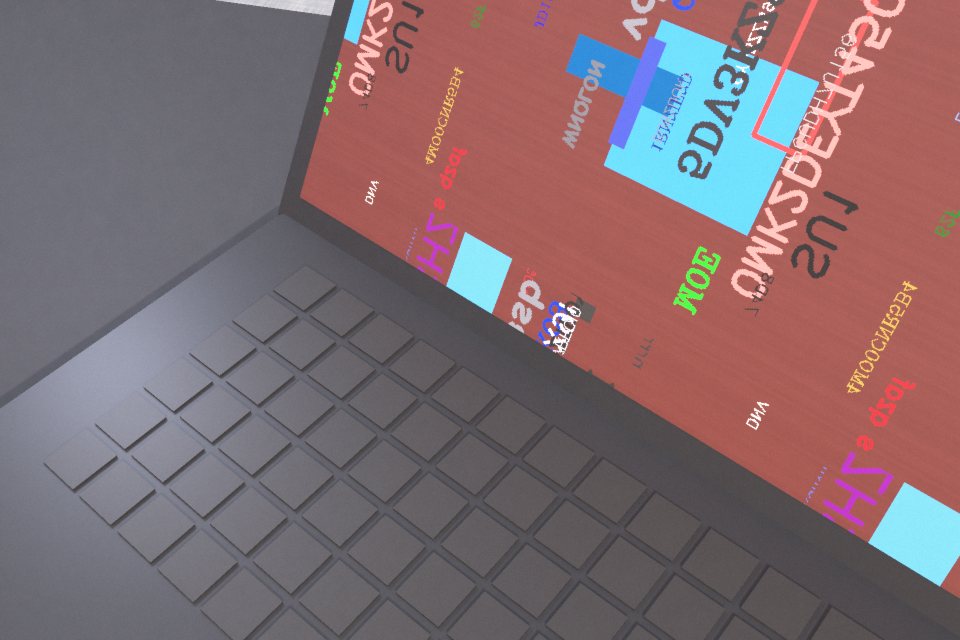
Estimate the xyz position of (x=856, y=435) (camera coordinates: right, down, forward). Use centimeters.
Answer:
(10.4, 3.2, 27.0)

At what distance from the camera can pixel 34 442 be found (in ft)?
1.013

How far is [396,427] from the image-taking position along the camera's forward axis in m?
0.311

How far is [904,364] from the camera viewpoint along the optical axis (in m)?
0.260

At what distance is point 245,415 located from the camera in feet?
1.030

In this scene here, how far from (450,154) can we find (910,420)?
16.5 cm

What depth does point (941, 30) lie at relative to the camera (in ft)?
0.800

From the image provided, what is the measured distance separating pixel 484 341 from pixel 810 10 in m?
0.145

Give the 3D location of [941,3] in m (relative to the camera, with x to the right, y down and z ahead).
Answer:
(0.114, -0.078, 0.243)

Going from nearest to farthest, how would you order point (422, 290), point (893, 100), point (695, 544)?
point (893, 100) < point (695, 544) < point (422, 290)

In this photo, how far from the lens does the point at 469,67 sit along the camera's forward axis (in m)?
0.322

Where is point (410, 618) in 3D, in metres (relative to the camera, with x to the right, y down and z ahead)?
(-0.019, 0.081, 0.267)

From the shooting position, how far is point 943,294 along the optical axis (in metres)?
0.252

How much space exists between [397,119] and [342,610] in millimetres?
167

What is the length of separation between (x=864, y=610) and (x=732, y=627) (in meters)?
0.037

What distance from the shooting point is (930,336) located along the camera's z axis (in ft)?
0.838

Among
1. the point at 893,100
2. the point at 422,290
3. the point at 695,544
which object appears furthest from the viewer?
the point at 422,290

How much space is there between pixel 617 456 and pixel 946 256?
11.0 centimetres

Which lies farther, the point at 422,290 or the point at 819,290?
the point at 422,290

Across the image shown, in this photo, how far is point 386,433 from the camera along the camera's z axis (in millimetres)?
309

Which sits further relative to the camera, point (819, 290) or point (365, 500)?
point (365, 500)

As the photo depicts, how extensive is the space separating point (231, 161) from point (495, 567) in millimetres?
228

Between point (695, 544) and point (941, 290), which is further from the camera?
point (695, 544)
